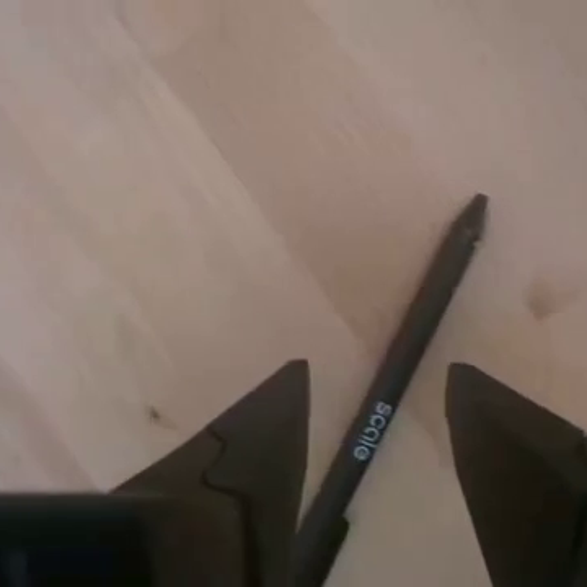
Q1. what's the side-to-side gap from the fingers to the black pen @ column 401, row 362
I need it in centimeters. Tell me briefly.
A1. 0.9 cm right, approximately.

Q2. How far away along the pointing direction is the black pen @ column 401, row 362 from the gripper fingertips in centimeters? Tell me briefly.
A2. Around 4.3 cm to go.

